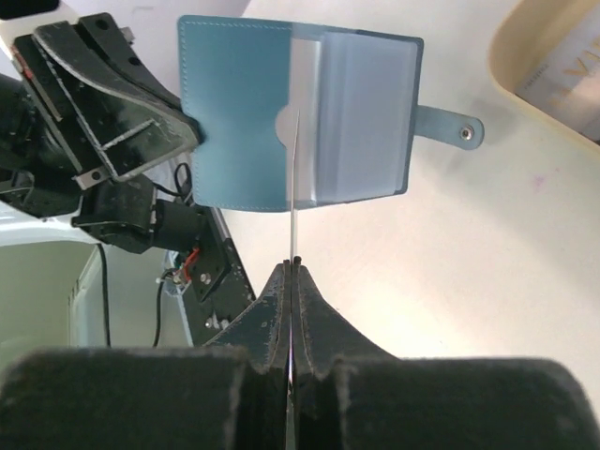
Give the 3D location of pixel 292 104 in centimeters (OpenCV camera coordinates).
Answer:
(-0.4, -6.1, 20.5)

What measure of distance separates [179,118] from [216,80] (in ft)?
0.101

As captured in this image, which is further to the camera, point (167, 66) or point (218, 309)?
point (167, 66)

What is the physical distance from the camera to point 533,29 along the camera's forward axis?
25.2 cm

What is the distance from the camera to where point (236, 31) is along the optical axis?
18.9cm

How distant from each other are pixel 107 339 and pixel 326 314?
29.02 inches

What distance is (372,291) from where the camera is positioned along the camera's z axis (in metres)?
0.321

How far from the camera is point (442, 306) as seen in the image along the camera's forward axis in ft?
0.905

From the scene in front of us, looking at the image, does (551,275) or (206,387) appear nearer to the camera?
(206,387)

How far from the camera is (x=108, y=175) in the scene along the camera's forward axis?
0.873ft

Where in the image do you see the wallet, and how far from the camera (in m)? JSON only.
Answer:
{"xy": [242, 112], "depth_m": 0.209}

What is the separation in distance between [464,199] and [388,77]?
0.115m

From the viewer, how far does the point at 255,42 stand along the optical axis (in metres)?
0.191

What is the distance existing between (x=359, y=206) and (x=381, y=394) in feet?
1.069

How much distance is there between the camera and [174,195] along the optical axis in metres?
0.582

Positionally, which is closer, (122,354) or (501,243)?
(122,354)

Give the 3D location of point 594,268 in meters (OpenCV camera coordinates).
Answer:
(0.158, 0.023, 0.217)

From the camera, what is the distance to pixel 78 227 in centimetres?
43.4
